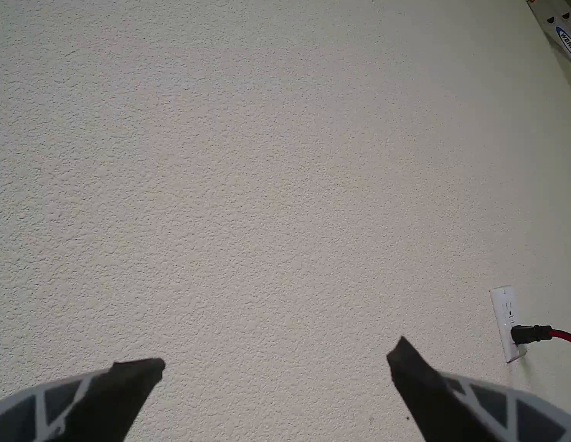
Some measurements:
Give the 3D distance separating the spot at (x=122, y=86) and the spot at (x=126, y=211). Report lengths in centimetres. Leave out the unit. 12.4
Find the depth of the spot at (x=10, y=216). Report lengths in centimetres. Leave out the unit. 25.1
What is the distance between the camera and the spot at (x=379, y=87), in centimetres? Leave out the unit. 56.7
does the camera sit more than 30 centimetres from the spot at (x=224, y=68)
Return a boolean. True
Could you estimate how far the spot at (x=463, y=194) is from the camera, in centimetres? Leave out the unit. 59.9
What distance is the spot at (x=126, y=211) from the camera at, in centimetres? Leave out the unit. 30.0
